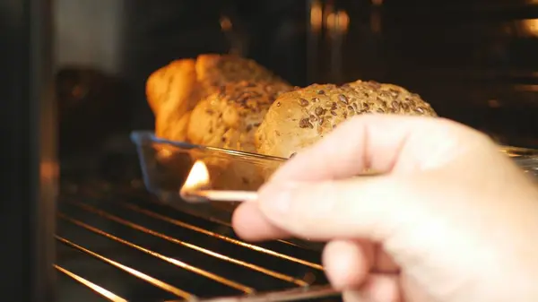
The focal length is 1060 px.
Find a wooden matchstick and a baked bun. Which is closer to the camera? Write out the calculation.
Wooden matchstick: pixel (218, 195), depth: about 46.0 cm
Baked bun: pixel (328, 113), depth: about 58.5 cm
Comparison: 46.0 < 58.5
Closer to the camera: wooden matchstick
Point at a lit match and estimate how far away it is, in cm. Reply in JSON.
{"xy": [203, 190], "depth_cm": 53.2}
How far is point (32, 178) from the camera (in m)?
0.43
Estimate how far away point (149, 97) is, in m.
0.70
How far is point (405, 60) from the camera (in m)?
0.75
